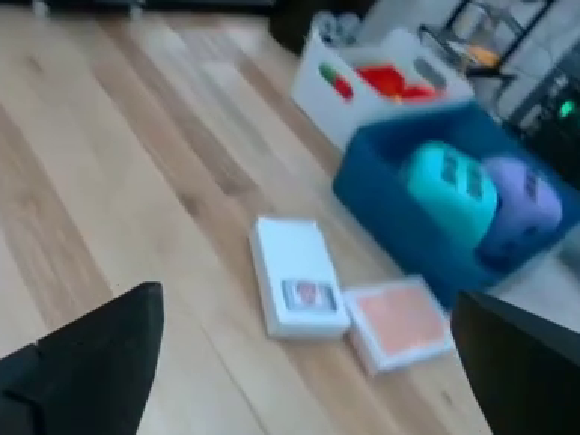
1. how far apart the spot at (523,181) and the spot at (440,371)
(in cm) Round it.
22 centimetres
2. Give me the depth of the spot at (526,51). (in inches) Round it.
143 inches
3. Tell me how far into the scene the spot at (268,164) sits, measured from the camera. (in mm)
480 millimetres
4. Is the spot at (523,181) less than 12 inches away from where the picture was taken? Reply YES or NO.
NO
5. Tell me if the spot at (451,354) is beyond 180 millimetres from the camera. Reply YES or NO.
YES
